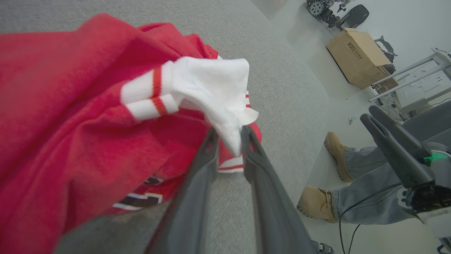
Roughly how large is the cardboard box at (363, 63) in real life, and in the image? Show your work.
Actual size ~ 67.6 cm
Edge pixels: (339, 33), (377, 81)
Size in pixels = sqrt((377 - 339)**2 + (81 - 33)**2) = 61 px
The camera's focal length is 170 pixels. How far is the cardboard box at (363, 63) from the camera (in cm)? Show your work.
Depth = focal length * actual size / size in pixels = 170 * 67.6 / 61 = 188.4 cm
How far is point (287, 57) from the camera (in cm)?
37.7
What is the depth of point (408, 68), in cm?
202.7
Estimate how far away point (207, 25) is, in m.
0.258
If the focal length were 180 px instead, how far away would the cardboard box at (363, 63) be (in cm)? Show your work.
Depth = focal length * actual size / size in pixels = 180 * 67.6 / 61 = 199.5 cm
